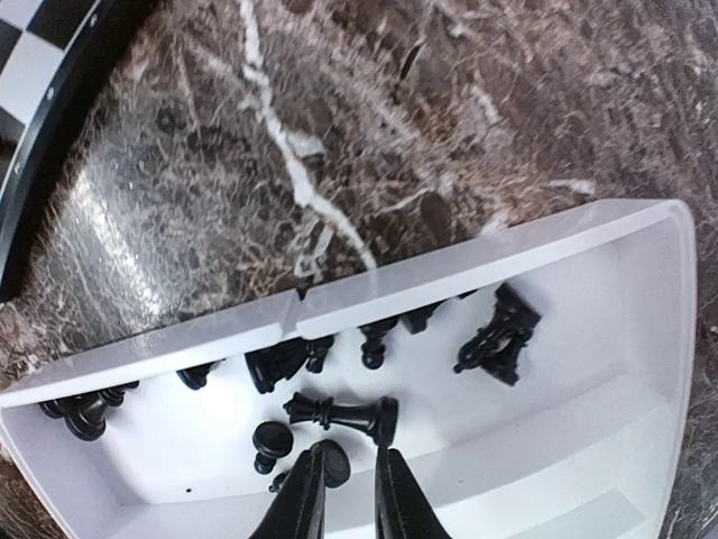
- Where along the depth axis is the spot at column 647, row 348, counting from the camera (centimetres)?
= 12.5
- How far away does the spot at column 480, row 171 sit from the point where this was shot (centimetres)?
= 13.1
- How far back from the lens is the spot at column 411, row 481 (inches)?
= 3.0
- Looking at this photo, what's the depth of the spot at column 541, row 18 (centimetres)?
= 12.1
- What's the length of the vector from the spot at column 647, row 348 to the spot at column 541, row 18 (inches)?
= 5.7
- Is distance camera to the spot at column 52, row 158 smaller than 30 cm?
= yes
